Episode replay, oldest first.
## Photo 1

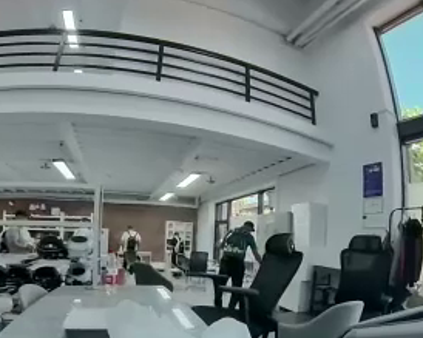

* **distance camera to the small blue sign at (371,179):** 2.95m
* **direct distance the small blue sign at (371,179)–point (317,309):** 1.93m
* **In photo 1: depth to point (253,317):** 1.29m
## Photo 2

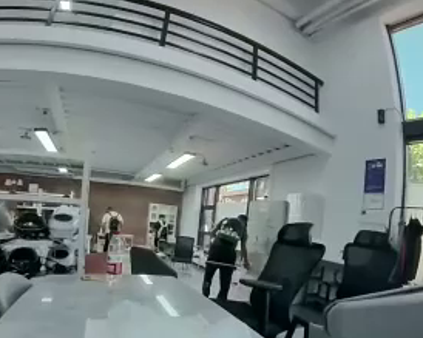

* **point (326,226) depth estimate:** 3.32m
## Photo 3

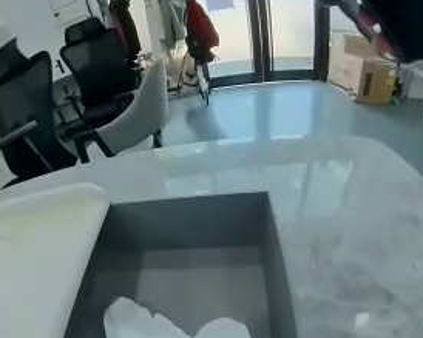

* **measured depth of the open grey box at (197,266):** 0.17m
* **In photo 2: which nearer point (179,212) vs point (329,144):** Point (329,144)
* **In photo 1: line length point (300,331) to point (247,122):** 2.70m
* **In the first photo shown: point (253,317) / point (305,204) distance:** 2.66m
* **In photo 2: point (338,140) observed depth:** 3.54m
